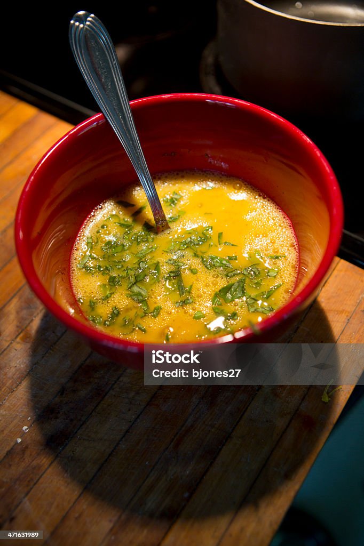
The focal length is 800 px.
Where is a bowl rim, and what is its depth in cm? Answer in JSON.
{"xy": [225, 338], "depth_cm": 34.0}
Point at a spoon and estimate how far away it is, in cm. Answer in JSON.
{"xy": [111, 96], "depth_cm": 40.1}
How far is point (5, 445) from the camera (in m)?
0.386
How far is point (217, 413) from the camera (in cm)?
38.9
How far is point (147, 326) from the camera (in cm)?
39.1
